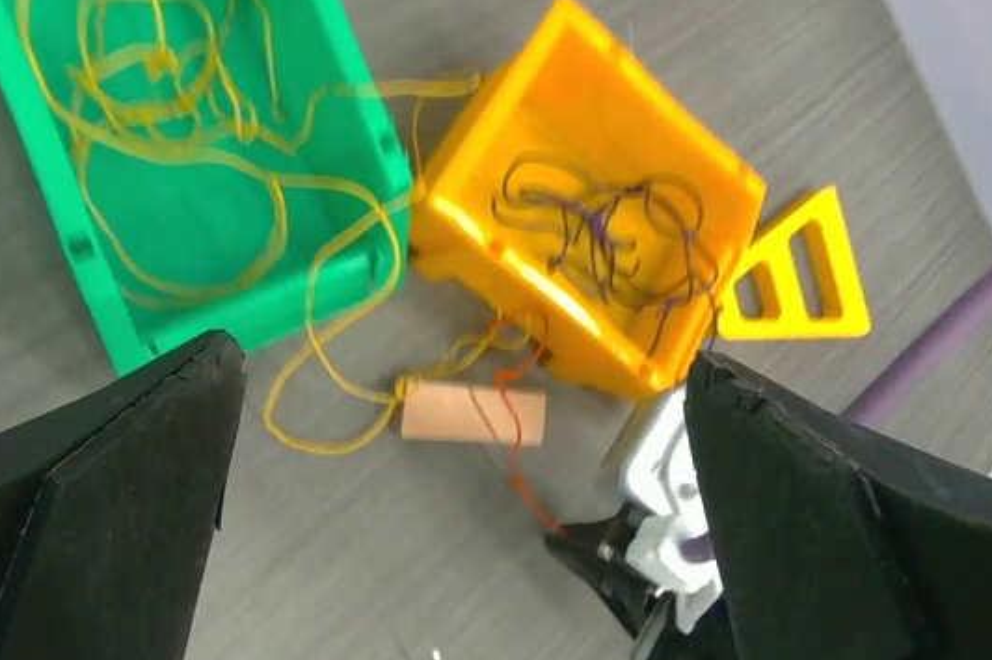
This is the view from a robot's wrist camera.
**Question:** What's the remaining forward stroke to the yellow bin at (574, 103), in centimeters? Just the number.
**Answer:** 23.3

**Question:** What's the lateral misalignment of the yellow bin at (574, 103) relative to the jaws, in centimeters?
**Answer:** right by 5.1

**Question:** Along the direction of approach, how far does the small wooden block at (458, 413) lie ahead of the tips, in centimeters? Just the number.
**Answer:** 10.8

